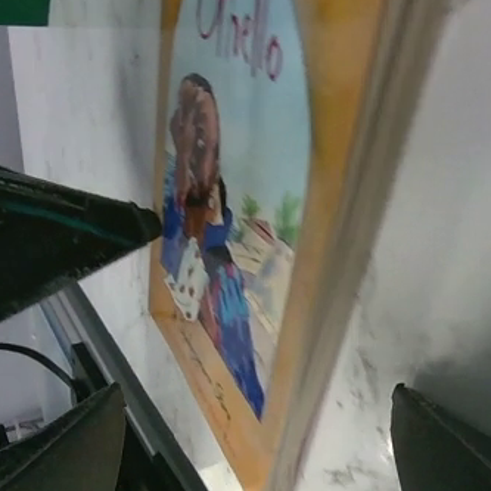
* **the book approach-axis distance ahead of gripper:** 6.4 centimeters
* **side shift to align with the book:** 0.9 centimeters to the right
